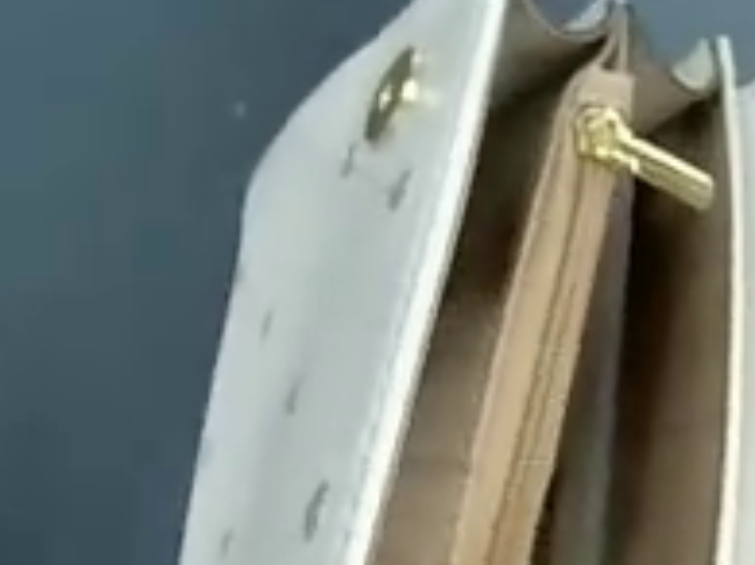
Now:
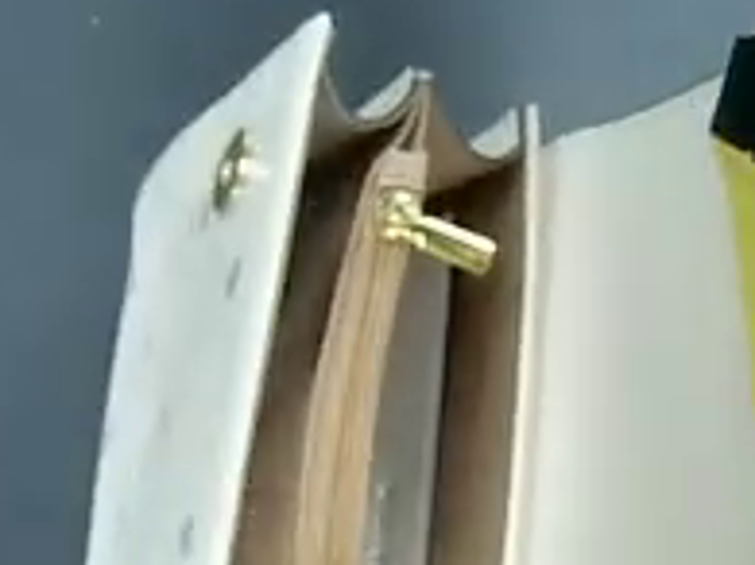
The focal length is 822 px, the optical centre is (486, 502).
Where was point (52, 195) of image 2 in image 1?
[72, 123]
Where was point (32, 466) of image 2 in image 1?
[47, 438]
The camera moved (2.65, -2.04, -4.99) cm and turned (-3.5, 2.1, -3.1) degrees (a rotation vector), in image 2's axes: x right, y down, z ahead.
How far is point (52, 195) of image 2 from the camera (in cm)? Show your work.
Same point in image 1: (72, 123)
Lens distortion: too large to triangulate
Depth ≈ 22.1 cm
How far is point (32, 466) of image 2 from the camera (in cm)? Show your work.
Same point in image 1: (47, 438)
Lens distortion: too large to triangulate
Depth ≈ 21.9 cm
